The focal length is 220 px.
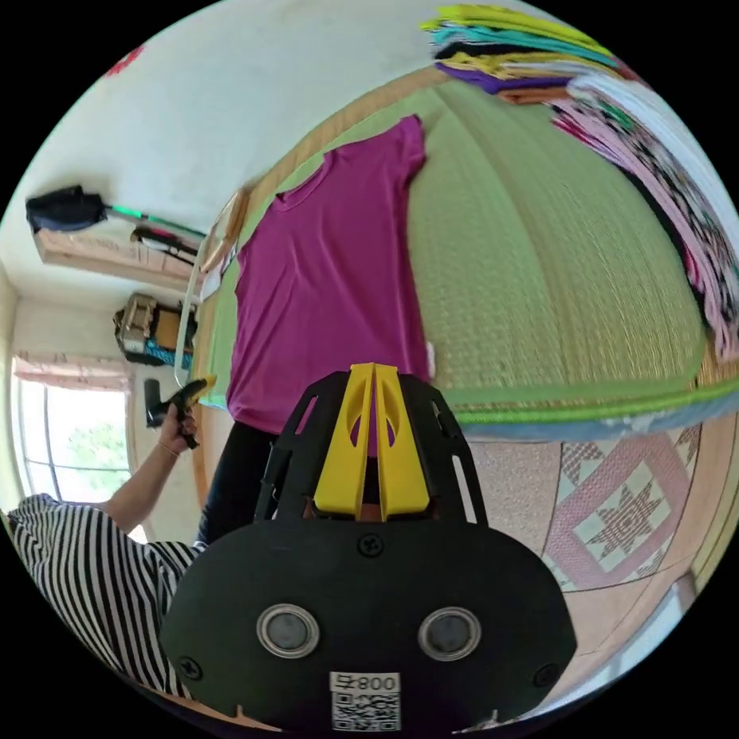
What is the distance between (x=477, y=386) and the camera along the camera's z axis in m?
0.221

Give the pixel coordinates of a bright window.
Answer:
(74, 446)

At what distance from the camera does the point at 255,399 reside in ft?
1.566

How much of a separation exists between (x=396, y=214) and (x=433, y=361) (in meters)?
0.250

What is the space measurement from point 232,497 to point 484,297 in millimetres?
622

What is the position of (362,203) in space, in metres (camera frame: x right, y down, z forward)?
(-0.015, -0.325, 0.368)

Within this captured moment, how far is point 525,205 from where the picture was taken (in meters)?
0.190

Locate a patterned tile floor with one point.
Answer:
(624, 518)

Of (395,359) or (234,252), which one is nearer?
(395,359)

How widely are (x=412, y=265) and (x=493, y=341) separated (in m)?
0.157

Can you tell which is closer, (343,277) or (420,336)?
(420,336)

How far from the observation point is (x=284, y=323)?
0.460m

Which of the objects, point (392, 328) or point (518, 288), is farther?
point (392, 328)

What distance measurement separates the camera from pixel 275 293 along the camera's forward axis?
50.6 cm

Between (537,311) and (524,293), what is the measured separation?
0.079ft

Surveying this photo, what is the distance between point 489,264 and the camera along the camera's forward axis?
22.4cm

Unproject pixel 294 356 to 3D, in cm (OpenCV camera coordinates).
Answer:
(-14.6, -2.5, 41.8)

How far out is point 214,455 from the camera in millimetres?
2360

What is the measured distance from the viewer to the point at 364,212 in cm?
36.0
